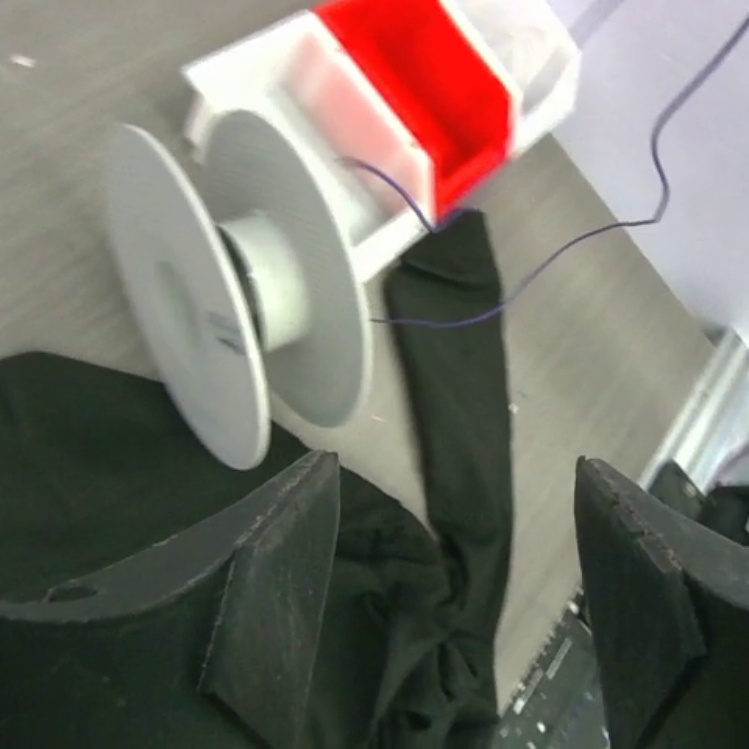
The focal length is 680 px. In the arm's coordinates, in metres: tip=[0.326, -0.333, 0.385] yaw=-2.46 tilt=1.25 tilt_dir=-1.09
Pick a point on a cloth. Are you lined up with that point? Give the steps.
Cloth: pixel (3, 475)
Where the gripper would land if it went straight down: (180, 554)
Error right in the picture ≈ -0.107 m
Error up in the picture ≈ 0.041 m
Picture right, in the arm's axes = (cos(yaw), sin(yaw)) = (cos(-2.46), sin(-2.46)) = (-0.777, -0.630)
Picture up, in the arm's axes = (-sin(yaw), cos(yaw)) = (0.630, -0.777)
Move = error right · picture right + error up · picture up = -0.107 · (-0.777, -0.630) + 0.041 · (0.630, -0.777) = (0.109, 0.036) m
Target = tip + move = (0.326, -0.333) + (0.109, 0.036) = (0.435, -0.297) m
Length of the move = √(0.109² + 0.036²) = 0.115 m
Lined up (within 0.02 m)? 0.115 ≥ 0.02, so no
